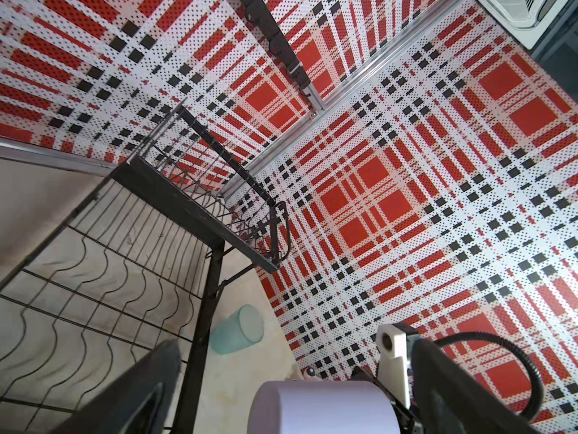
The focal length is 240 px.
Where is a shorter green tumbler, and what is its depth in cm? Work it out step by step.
Location: (237, 332)
Endpoints: (214, 350), (260, 316)
Span in pixels = √((260 − 214)² + (350 − 316)²) = 57 px
Actual span ≈ 11.7 cm
Depth = focal length × actual span ÷ span in pixels = 240 × 11.7 ÷ 57 = 49.3 cm
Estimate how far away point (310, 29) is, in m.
0.539
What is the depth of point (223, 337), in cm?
51.2
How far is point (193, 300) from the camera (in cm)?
54.4
